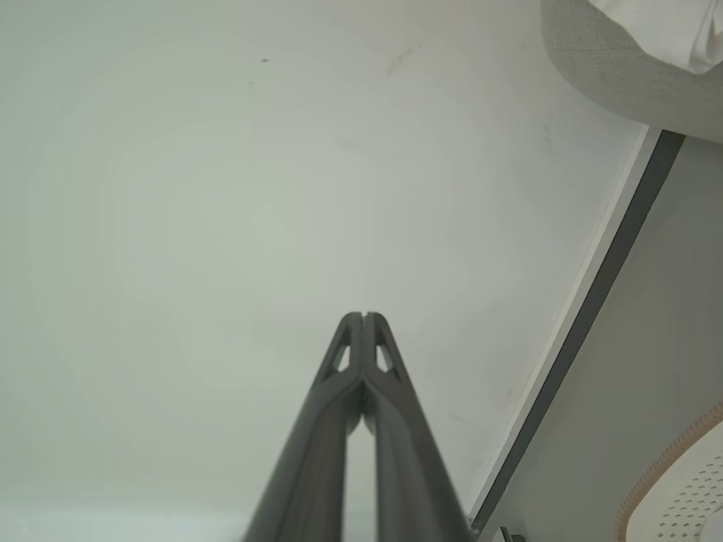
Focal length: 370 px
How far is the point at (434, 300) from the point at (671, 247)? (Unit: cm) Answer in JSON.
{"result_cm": 36.0}

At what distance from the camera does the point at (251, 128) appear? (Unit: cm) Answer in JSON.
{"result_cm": 49.6}

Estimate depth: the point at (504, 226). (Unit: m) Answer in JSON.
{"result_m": 0.564}

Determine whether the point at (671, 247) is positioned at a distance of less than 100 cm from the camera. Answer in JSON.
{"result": true}

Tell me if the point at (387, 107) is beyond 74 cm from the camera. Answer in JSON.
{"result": false}

